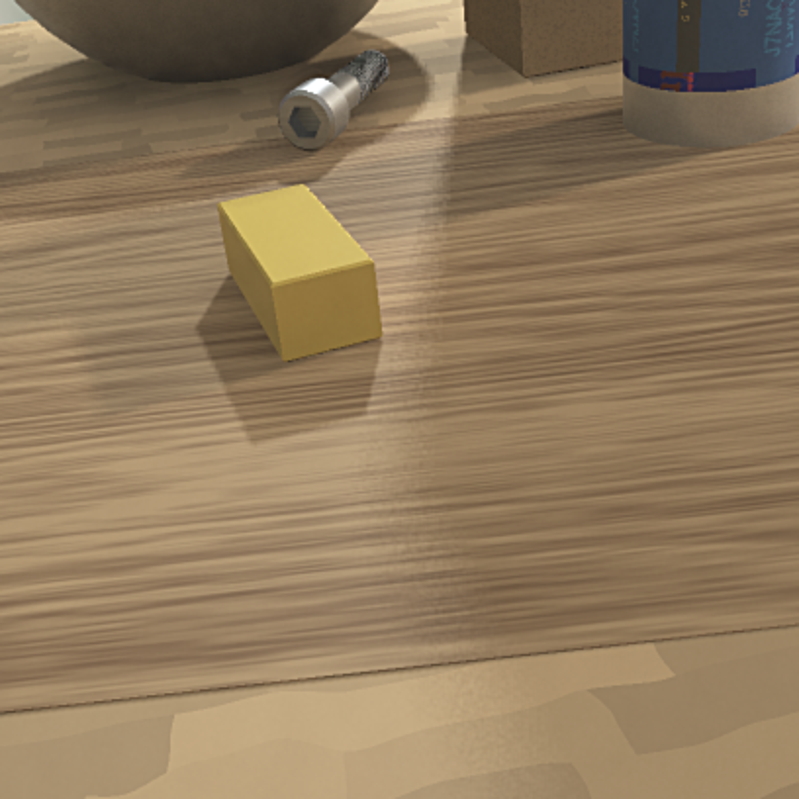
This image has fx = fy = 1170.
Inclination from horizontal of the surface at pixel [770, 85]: 89°
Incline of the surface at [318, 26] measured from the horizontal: 45°
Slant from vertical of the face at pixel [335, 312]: 0°
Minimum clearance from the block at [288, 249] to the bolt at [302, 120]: 70 millimeters
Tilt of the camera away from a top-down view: 59°
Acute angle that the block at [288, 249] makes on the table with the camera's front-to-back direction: 17°
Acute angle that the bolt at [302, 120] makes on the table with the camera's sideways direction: 69°
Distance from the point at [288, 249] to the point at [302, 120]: 118 millimeters
